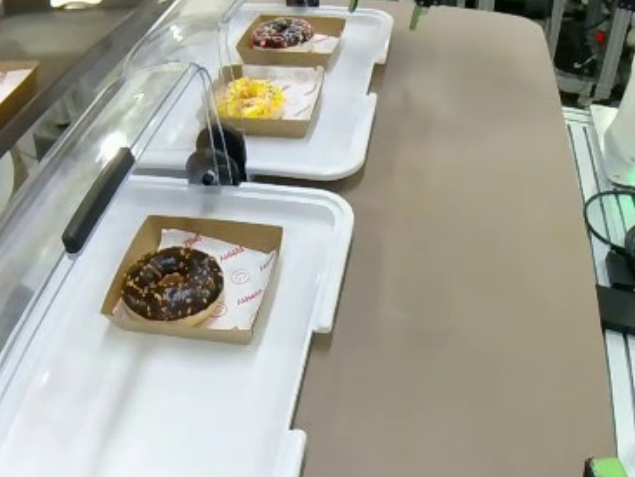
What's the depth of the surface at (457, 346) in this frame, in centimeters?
53.8 centimeters

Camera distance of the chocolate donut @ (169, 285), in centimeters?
55.6 centimeters

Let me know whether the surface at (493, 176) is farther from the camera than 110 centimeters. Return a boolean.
False

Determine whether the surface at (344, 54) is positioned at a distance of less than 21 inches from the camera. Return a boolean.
False

